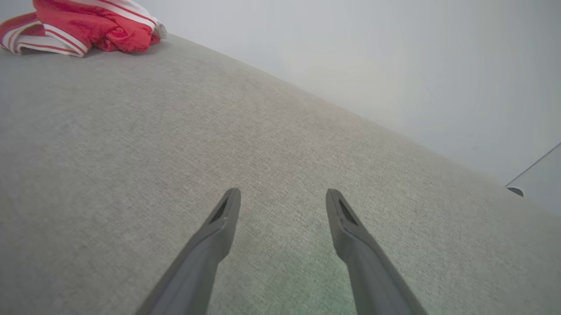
Q: Guess how far the jersey seen at <87, 25> is from the lens.
A: Close to 28.0 cm.
Q: Guess how far pixel <323, 146> is from the lens.
A: Close to 23.3 cm.
Q: Guess how far pixel <405, 37> is from the lens.
A: Close to 41.3 cm.
Q: Guess how far the pale wall seen at <394, 65> is from the lens.
A: Close to 45.0 cm.
Q: Guess how far pixel <207, 249> is from the lens.
A: Close to 7.2 cm.
Q: Guess how far pixel <475, 225> is from the lens.
A: Close to 19.7 cm.
